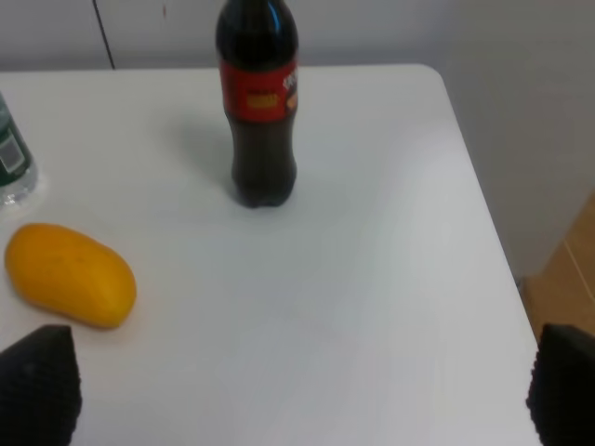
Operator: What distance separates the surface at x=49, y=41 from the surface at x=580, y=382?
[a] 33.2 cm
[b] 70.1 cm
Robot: b
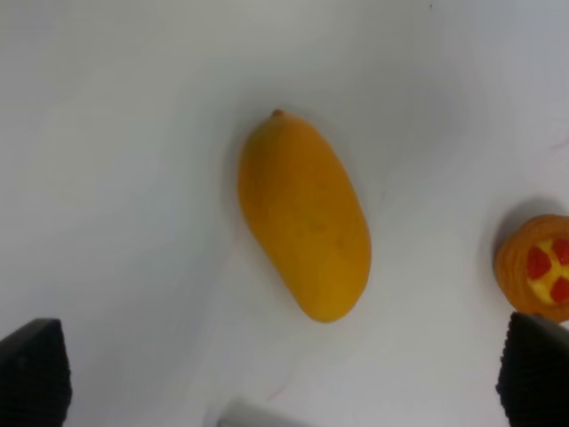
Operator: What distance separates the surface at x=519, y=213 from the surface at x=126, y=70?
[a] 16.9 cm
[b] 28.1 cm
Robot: b
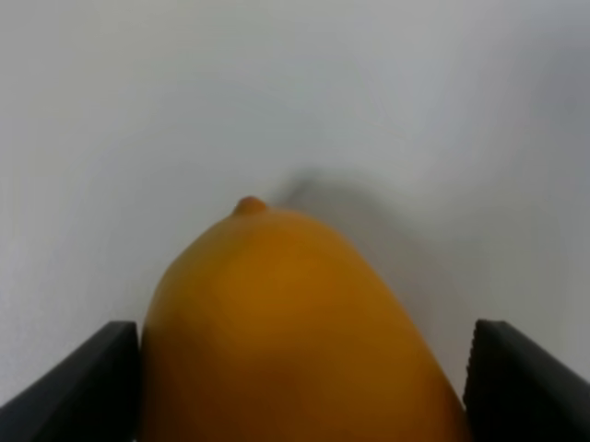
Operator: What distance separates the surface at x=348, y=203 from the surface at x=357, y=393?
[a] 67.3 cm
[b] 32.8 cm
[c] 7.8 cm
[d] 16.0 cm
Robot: c
